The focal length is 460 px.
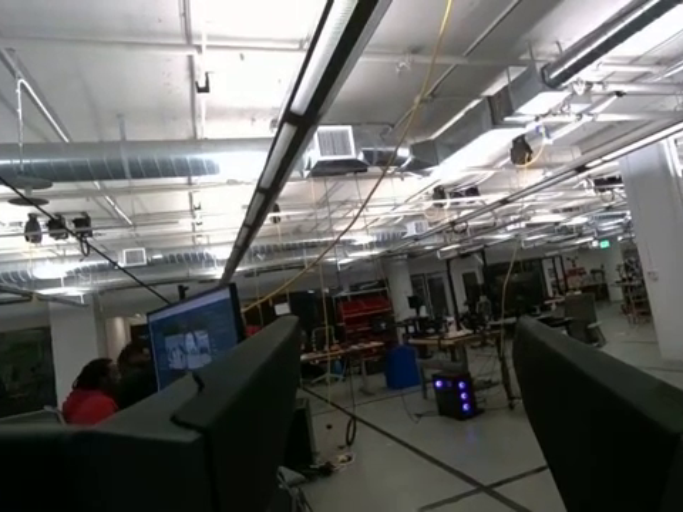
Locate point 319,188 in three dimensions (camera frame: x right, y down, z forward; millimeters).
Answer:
(-246, -775, 5338)

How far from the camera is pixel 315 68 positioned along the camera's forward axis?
1814 mm

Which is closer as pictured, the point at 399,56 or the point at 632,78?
the point at 399,56

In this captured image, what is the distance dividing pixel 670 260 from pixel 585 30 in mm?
2918

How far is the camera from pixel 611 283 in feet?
19.265

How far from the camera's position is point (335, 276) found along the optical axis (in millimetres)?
6025

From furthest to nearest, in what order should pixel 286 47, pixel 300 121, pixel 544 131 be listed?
pixel 544 131
pixel 286 47
pixel 300 121

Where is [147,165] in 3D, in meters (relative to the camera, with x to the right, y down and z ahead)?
(-1.464, -0.683, 3.562)

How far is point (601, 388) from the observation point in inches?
2.76

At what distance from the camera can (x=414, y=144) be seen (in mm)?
4658

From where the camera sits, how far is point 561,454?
0.269 feet

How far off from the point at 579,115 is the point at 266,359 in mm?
4878

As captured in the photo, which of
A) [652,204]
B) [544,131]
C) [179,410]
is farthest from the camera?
[652,204]

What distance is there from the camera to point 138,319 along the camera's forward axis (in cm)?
554.4

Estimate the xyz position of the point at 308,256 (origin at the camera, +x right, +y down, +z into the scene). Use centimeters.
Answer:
(-41.8, 1.0, 593.0)

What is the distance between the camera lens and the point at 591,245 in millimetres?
5944

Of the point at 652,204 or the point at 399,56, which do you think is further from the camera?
the point at 652,204

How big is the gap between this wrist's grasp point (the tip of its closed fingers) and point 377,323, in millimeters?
6010

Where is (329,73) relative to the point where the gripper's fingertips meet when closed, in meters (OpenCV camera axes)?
(-0.062, -0.744, 1.729)

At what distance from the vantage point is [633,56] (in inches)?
151.17

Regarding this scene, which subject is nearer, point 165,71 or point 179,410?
point 179,410

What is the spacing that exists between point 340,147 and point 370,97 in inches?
18.75

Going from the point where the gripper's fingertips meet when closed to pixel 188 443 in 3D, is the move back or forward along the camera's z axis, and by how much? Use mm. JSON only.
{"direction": "back", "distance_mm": 52}

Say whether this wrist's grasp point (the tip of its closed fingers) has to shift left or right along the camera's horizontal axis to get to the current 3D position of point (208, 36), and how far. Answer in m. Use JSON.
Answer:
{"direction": "left", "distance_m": 0.826}

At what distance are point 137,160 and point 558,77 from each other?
10.547 feet

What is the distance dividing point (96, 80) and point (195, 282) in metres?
3.001

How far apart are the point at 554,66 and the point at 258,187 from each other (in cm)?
236.7
